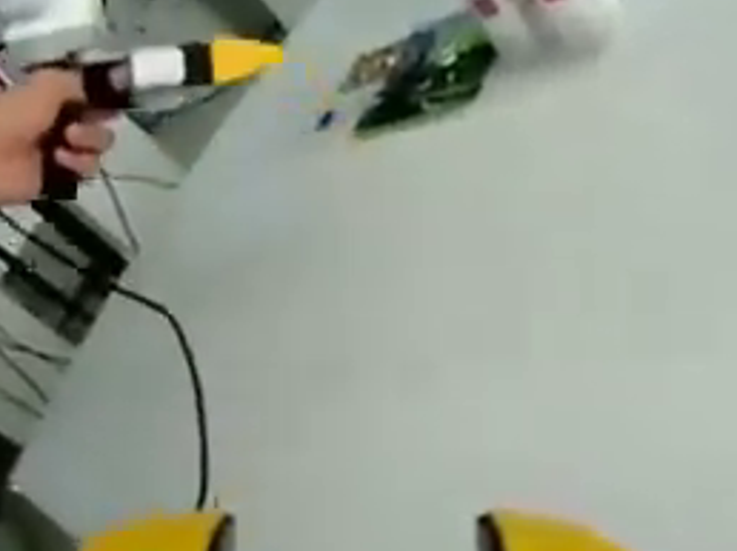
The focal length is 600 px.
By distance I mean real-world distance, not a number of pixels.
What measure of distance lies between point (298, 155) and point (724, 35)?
342 millimetres

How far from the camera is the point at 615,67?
1.034 feet

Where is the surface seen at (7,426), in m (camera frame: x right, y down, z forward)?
(-1.155, 0.501, 1.631)

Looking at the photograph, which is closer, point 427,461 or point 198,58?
point 427,461

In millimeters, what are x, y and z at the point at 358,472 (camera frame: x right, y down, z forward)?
(-4, 86, 251)

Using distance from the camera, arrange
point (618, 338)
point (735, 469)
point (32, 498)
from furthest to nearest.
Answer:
point (32, 498) > point (618, 338) > point (735, 469)

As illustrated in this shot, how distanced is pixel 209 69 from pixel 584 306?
269 mm

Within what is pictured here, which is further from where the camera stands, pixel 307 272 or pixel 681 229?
pixel 307 272

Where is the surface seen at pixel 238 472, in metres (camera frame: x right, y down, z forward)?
(-0.067, 0.103, 0.295)

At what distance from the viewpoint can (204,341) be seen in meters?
0.397

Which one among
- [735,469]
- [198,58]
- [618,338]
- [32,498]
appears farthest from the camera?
[32,498]

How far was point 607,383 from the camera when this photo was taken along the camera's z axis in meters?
0.207

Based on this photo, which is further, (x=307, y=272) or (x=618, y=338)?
(x=307, y=272)

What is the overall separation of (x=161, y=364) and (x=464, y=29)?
0.352m

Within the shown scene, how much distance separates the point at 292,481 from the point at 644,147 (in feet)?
0.764

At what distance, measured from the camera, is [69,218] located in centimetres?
81.8

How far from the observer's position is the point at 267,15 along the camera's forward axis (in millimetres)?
3622

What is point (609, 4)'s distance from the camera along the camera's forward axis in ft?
1.072

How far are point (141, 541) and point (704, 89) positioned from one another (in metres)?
0.304

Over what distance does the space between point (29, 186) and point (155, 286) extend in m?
0.179

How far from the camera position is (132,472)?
13.82 inches

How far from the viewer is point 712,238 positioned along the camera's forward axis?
0.213m

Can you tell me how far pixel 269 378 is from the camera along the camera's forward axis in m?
0.329
